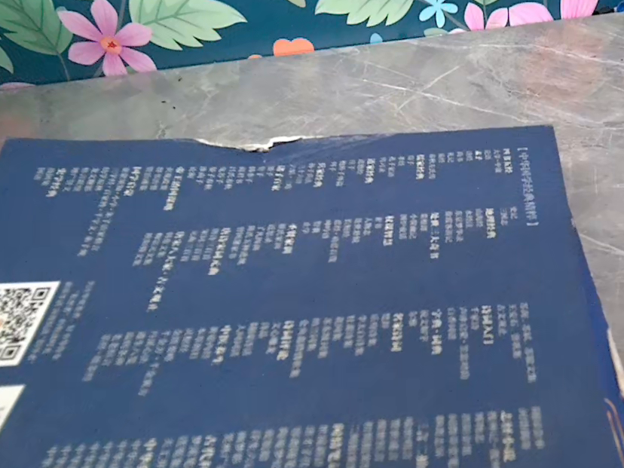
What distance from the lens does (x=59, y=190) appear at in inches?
8.05

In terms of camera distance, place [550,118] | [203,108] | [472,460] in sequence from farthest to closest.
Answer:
[203,108], [550,118], [472,460]

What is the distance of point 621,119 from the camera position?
28.3 cm

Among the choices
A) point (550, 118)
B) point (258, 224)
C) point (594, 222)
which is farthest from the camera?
point (550, 118)

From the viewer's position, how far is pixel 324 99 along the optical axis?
0.362 meters

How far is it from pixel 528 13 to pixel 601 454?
1.231 feet

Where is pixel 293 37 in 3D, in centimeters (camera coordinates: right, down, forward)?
(-0.8, -14.1, 42.1)

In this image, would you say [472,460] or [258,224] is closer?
[472,460]

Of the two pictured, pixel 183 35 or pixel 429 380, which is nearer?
pixel 429 380

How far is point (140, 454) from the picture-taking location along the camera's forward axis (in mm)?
138

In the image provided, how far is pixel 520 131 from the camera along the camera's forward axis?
0.560 ft

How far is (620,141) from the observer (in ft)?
0.882

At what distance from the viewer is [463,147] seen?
0.174m

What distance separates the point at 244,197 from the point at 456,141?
0.241 ft

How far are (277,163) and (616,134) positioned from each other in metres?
0.213

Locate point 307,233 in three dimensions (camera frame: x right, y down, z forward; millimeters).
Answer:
(0, 0, 170)

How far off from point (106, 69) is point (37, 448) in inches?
14.00

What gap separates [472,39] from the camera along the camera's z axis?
38.3cm

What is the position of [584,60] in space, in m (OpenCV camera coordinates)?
(0.196, -0.121, 0.336)

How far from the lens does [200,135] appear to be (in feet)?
1.171

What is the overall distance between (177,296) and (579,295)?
0.115 metres

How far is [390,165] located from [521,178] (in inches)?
1.79

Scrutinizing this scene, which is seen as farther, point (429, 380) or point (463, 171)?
point (463, 171)
